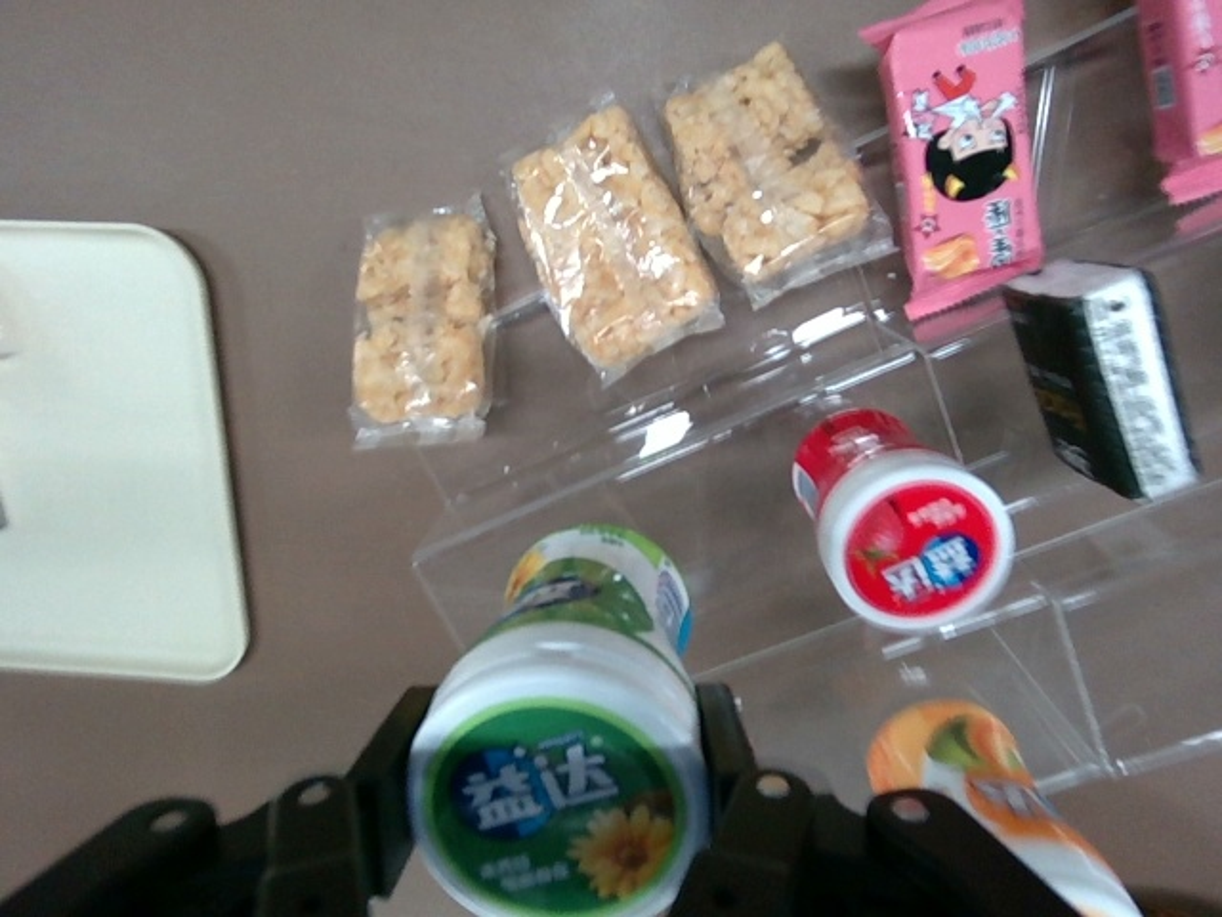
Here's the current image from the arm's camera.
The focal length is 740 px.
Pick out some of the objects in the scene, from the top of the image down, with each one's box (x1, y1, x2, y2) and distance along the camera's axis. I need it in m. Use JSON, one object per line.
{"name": "pink snack package", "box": [861, 0, 1043, 321], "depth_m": 0.277}
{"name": "clear acrylic display rack", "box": [414, 13, 1222, 804], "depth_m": 0.406}
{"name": "wrapped rice cracker snack", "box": [510, 103, 724, 384], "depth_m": 0.331}
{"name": "white tray", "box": [0, 222, 248, 682], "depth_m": 0.437}
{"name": "black box", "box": [1002, 262, 1199, 499], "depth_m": 0.232}

